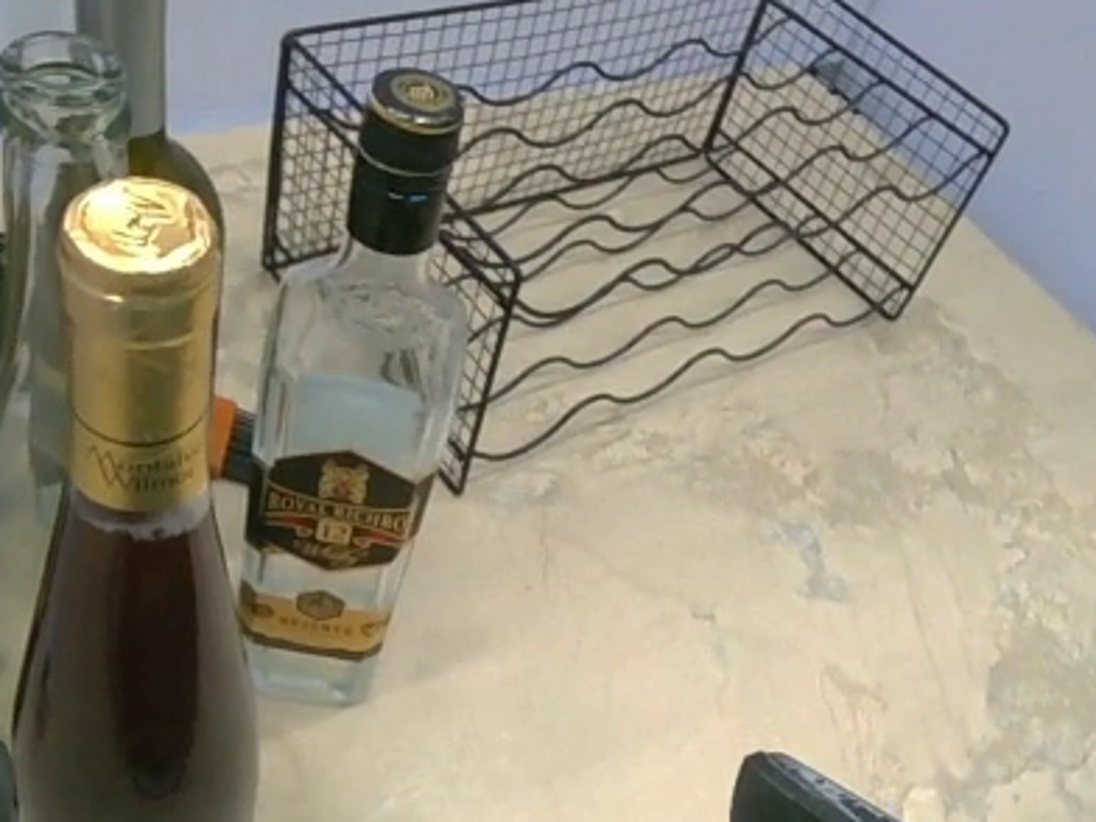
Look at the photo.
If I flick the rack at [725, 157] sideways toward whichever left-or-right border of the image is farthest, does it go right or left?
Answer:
left
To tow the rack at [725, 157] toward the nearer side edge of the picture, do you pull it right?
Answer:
yes
